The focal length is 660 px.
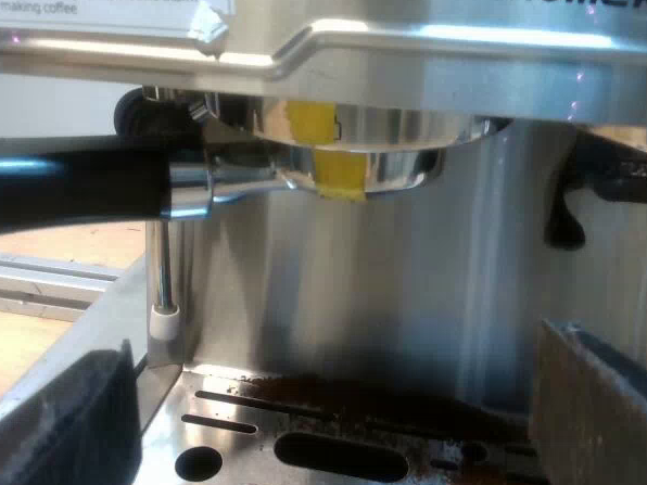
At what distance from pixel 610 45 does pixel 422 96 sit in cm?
3.7

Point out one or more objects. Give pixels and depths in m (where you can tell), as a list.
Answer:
- black lever (566, 213)
- drip tray (240, 408): 0.303 m
- steam wand (162, 272): 0.300 m
- metal holder (349, 166): 0.193 m

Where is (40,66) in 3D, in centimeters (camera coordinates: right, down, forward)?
(-6.6, -4.1, 15.7)

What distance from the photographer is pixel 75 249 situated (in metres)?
0.55

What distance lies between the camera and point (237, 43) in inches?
5.66

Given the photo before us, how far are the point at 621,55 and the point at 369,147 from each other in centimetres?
6.4

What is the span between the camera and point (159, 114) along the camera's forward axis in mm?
267

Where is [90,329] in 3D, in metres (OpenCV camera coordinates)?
(-0.128, 0.048, 0.366)

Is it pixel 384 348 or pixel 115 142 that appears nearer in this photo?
pixel 115 142

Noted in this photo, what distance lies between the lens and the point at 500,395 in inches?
11.89

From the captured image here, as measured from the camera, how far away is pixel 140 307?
388 millimetres

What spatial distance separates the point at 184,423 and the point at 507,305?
0.492 ft

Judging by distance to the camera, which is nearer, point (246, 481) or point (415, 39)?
point (415, 39)

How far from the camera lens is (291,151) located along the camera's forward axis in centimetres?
19.9

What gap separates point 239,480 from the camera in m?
0.27

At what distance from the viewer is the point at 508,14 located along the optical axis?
131mm

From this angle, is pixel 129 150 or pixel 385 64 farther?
pixel 129 150

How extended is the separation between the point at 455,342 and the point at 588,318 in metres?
0.06
